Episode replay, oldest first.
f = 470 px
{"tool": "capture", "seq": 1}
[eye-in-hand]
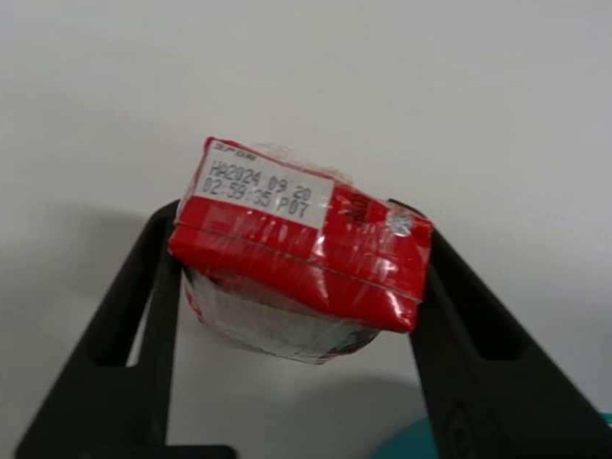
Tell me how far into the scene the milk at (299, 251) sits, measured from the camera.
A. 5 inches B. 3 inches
B.
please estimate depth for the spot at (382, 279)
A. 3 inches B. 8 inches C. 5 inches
A.
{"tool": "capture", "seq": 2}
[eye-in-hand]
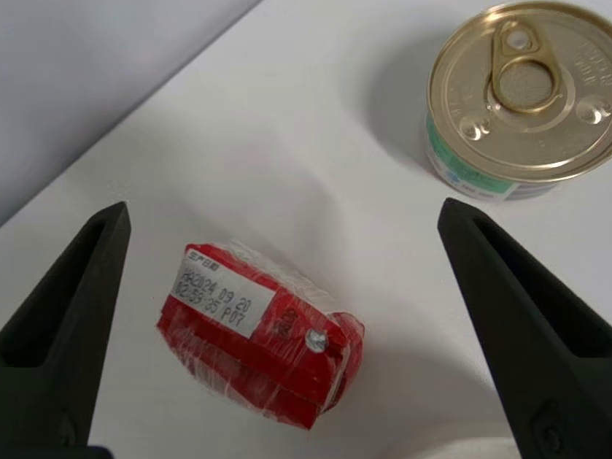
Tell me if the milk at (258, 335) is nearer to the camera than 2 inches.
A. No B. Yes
A.
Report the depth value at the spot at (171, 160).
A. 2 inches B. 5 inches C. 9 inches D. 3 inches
C.
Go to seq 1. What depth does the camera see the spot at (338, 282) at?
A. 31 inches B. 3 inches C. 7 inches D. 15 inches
B.
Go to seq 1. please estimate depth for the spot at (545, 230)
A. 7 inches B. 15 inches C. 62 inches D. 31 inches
A.
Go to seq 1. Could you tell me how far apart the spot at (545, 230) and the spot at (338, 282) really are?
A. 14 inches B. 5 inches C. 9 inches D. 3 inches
B.
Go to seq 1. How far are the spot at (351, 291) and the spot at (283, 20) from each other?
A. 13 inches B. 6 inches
B.
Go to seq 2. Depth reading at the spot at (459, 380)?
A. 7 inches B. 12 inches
A.
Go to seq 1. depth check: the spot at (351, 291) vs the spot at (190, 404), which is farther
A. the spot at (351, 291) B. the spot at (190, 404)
B.
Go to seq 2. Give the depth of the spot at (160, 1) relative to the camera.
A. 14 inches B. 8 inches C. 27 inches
B.
